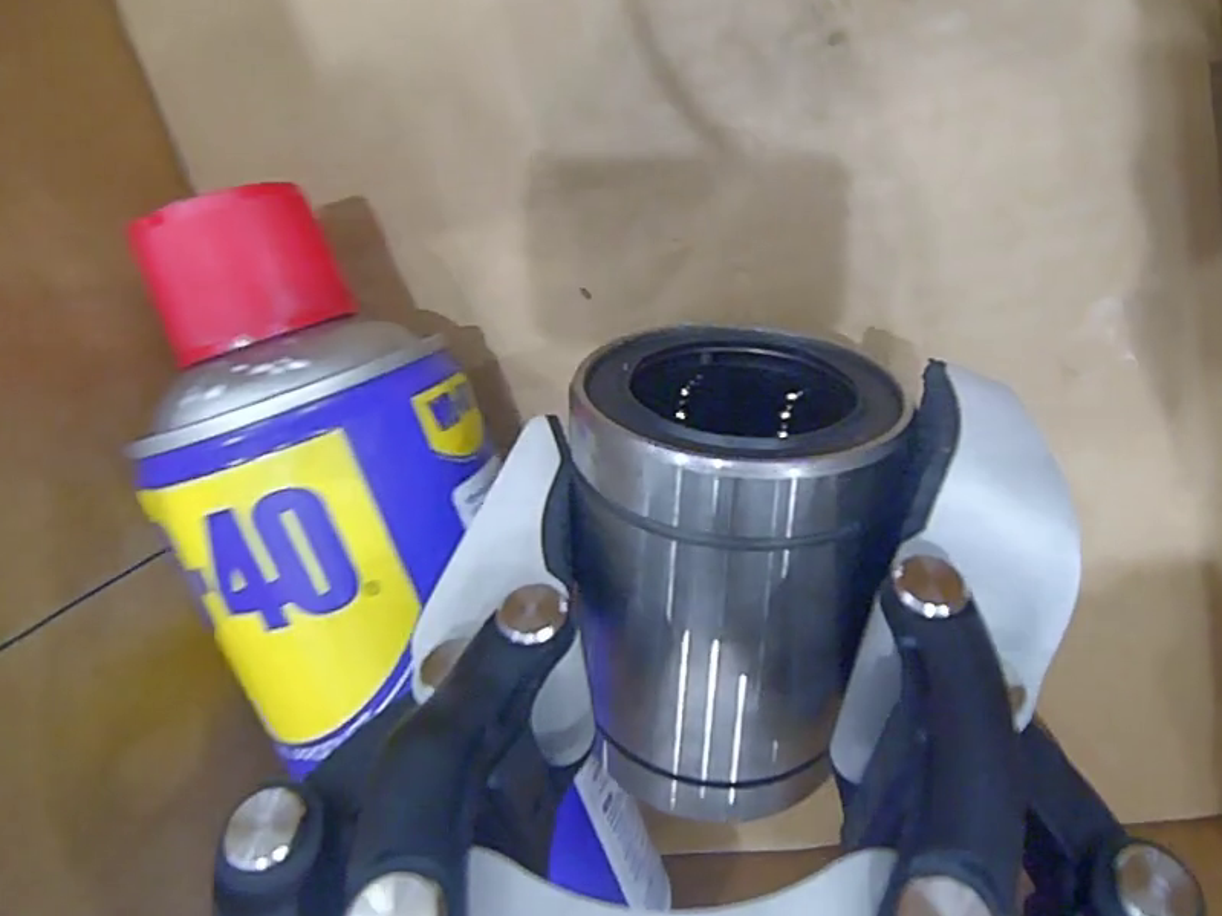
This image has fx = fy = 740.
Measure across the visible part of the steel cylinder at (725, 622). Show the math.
Physical size ≈ 8.0 cm
Endpoints: (714, 819), (743, 329)
Apparent size = √((743 − 714)² + (819 − 329)²) = 491 px
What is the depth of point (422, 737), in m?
0.075
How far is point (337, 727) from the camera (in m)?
0.133
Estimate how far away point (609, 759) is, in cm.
12.0
